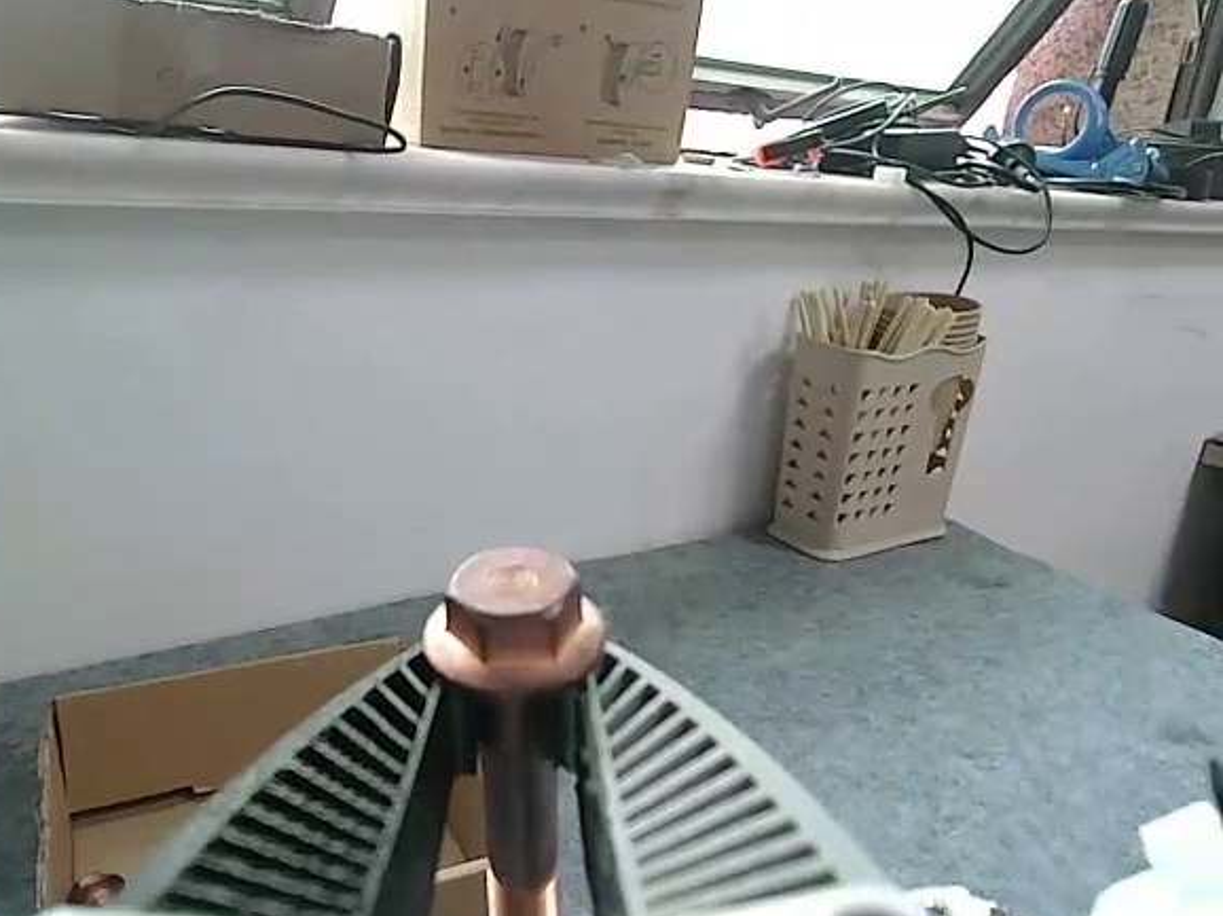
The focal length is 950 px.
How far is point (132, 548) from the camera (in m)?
0.51
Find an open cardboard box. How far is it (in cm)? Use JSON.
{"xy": [189, 747], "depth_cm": 41.3}
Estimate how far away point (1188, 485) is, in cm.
110.0
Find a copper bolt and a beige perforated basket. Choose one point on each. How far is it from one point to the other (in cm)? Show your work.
Copper bolt: pixel (510, 603), depth ≈ 10.9 cm
Beige perforated basket: pixel (877, 438), depth ≈ 69.0 cm
Difference across the image ≈ 24.9 cm
Depth difference = 69.0 - 10.9 = 58.1 cm
Straight-line distance = √(difference across the image² + depth difference²) = √(24.9² + 58.1²) = 63.2 cm
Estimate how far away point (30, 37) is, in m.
0.41
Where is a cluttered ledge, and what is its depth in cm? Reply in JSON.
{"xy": [716, 182], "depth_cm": 60.4}
